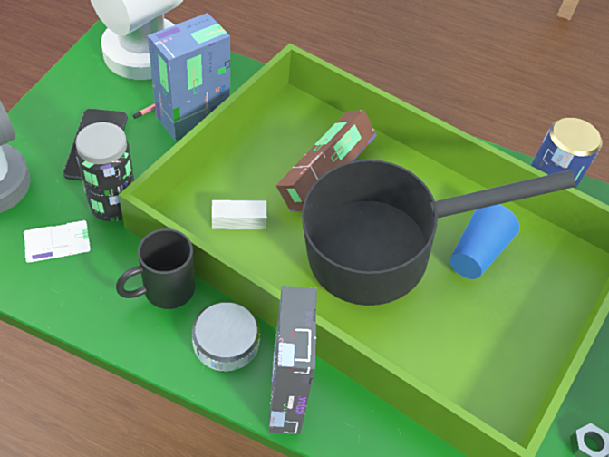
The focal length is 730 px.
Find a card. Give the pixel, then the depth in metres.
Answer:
(56, 241), 1.001 metres

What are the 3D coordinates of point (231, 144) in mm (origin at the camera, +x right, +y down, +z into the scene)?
(-114, -131, 1133)

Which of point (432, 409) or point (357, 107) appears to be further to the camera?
point (357, 107)

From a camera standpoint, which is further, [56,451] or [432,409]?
[56,451]

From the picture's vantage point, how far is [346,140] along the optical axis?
3.583 feet

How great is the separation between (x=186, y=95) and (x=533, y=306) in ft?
1.890

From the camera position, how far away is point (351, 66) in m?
2.339

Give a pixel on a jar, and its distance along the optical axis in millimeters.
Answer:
(104, 168), 933 millimeters

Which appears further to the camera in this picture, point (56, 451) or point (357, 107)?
point (56, 451)

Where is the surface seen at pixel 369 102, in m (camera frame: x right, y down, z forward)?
(0.101, -0.198, 1.146)

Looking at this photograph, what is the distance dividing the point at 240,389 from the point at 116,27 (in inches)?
23.95

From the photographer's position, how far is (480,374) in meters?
0.936

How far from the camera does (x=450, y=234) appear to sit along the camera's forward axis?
3.496 ft

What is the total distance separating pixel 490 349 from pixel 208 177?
46.9cm

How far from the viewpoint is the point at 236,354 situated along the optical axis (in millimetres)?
886

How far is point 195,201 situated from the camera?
1.061 meters

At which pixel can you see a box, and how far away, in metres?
(326, 156), 1.063 metres

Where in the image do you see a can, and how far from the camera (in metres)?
[568, 148], 1.038 metres

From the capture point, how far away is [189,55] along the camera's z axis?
3.346 feet

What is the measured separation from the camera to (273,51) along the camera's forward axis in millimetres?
2354

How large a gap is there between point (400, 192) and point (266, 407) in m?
0.339
